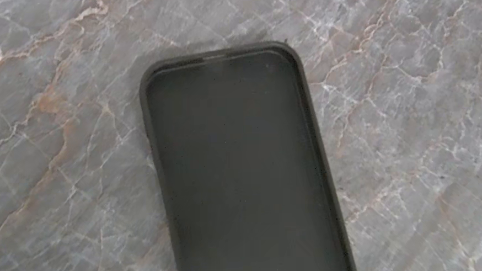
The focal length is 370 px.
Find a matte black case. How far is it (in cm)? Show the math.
Location: (265, 266)
Edges: (176, 262), (342, 222)
Size in pixels = sqrt((342 - 176)^2 + (262 - 222)^2) = 171 px
Real size ≈ 7.5 cm
Distance from the camera = focal length * real size / size in pixels = 370 * 7.5 / 171 = 16.2 cm
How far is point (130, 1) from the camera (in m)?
0.167
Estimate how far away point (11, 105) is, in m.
0.154
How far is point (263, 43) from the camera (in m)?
0.166
